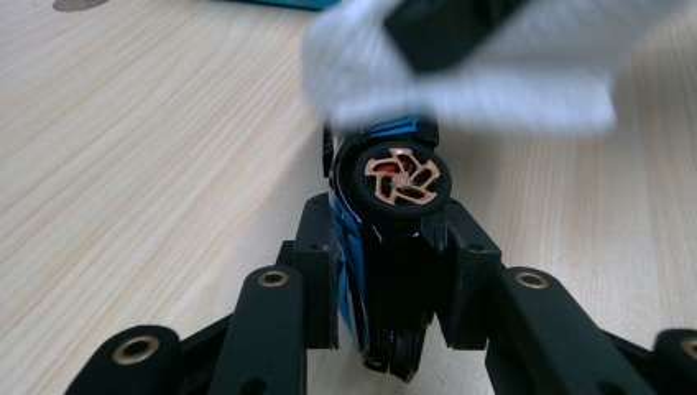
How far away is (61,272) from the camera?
143 millimetres

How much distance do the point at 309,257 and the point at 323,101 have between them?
38mm

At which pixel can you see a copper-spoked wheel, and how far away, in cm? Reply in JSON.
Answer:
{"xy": [401, 176], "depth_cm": 7.0}

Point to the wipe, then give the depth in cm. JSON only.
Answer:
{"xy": [477, 83], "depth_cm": 9.1}

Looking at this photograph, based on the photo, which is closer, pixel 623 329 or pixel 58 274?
pixel 623 329

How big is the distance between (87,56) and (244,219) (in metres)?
0.193

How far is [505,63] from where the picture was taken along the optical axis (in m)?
0.088

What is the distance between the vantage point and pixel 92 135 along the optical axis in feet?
0.633

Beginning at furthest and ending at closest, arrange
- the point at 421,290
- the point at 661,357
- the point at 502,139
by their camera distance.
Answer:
1. the point at 502,139
2. the point at 421,290
3. the point at 661,357

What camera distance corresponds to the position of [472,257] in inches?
2.78

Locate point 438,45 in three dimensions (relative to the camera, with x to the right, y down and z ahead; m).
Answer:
(0.021, -0.036, 0.083)

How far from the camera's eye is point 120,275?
14.1 cm

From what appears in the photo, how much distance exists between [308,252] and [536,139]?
0.150 metres

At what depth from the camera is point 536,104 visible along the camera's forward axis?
91mm

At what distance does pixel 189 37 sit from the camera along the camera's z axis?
25.3 centimetres

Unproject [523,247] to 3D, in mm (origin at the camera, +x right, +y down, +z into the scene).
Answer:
(69, 20, 140)

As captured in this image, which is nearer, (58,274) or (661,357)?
(661,357)

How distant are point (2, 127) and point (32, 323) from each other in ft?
0.450

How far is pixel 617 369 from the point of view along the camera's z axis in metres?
0.048
